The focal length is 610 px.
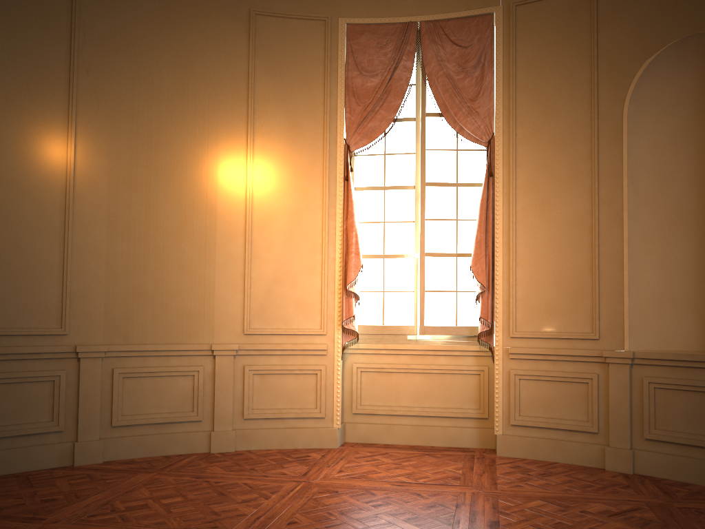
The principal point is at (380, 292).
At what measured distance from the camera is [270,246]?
17.2ft

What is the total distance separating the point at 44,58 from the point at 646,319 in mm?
4924

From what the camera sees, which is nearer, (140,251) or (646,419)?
(646,419)

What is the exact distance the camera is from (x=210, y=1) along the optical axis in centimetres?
519

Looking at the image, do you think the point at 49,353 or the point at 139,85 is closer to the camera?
the point at 49,353

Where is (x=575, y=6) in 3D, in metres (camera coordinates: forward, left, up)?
(4.89, -1.56, 2.29)

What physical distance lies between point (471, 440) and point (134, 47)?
4283 millimetres

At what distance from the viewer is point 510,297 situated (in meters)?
5.01

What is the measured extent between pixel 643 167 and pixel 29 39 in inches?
184

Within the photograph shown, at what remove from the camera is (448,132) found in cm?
541

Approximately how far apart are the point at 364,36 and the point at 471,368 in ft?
10.0

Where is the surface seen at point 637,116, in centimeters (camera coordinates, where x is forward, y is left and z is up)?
(470, -197, 135)

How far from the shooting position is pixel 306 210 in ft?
17.4

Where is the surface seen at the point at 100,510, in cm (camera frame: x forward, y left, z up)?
(349, 160, -124)

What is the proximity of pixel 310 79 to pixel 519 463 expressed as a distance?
367 cm

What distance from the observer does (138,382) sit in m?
4.84

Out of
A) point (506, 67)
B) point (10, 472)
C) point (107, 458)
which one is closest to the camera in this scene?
point (10, 472)

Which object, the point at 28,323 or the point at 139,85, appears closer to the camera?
the point at 28,323

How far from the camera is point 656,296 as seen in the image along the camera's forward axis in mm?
4699

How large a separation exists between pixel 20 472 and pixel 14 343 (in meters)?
0.91

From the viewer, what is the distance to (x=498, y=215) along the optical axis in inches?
201

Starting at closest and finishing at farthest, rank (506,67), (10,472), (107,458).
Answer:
1. (10,472)
2. (107,458)
3. (506,67)

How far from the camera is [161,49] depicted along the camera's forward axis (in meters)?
5.01
